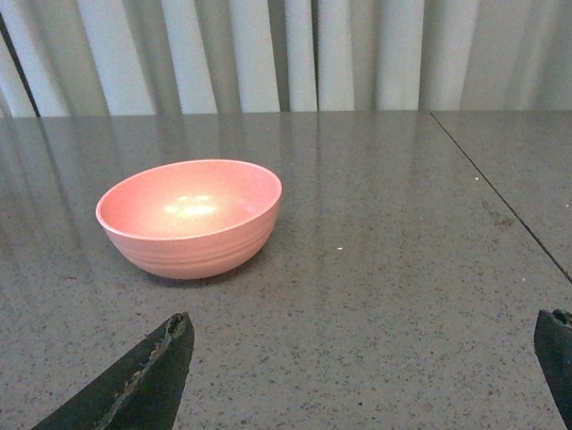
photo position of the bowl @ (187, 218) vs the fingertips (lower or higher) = higher
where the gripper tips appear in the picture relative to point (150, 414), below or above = above
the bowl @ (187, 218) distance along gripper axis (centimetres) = 26.1
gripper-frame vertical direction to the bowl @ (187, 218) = down
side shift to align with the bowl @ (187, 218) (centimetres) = left 12.7
